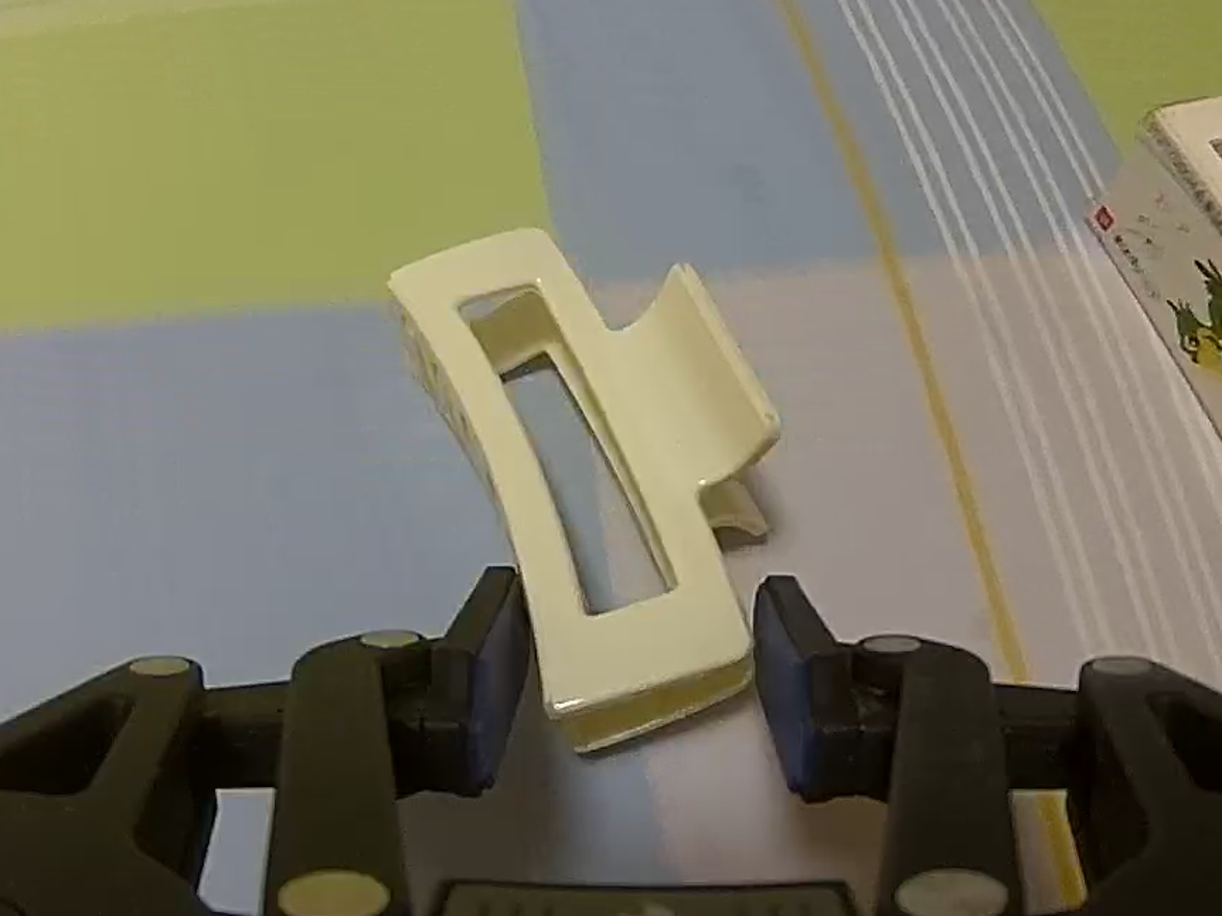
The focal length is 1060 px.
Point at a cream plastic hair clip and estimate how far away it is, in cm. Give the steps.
Pixel: (677, 414)
Edges: (500, 508), (769, 403)
Size in the image = √((769 - 500)² + (508 - 403)²) = 289 px
True size ≈ 4.5 cm
Depth = focal length × true size / size in the image = 1060 × 4.5 / 289 = 16.5 cm
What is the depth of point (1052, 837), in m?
0.162
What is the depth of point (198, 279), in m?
0.208
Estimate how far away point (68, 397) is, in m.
0.191
